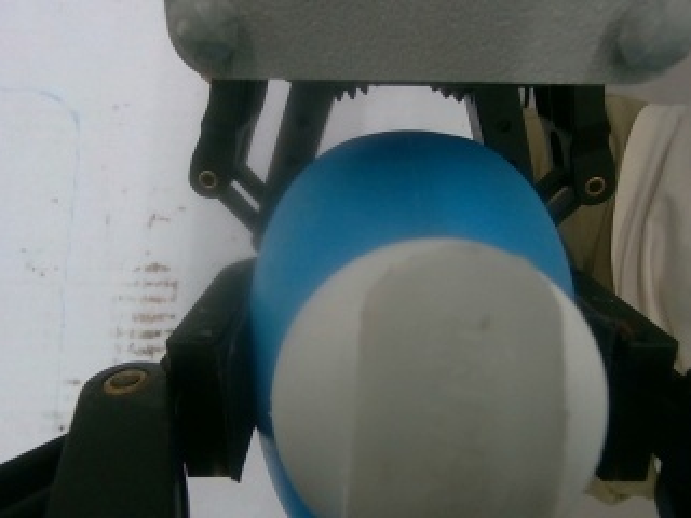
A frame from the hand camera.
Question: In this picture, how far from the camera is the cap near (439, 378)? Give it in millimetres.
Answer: about 58 millimetres

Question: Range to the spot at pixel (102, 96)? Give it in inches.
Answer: about 12.9 inches

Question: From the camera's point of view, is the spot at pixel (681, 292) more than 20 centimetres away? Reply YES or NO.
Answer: YES

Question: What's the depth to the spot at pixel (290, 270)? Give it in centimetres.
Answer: about 7.4 centimetres

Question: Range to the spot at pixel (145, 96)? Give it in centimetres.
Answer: about 32.7 centimetres

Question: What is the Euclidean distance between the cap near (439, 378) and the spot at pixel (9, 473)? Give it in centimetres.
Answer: about 5.9 centimetres

